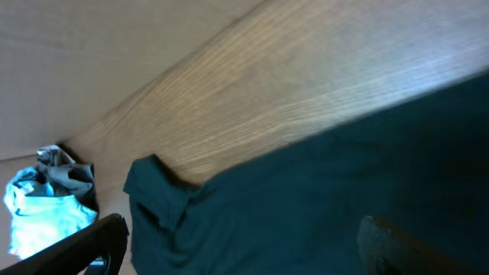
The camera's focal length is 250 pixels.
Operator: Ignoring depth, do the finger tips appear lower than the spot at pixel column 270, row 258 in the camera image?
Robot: Nope.
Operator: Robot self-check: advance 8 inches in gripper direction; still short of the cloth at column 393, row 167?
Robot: Nope.
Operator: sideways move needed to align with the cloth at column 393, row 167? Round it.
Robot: Right 5 inches.
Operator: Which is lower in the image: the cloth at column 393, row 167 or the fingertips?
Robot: The fingertips.
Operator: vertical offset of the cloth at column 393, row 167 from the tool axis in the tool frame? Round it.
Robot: Down 2 inches.
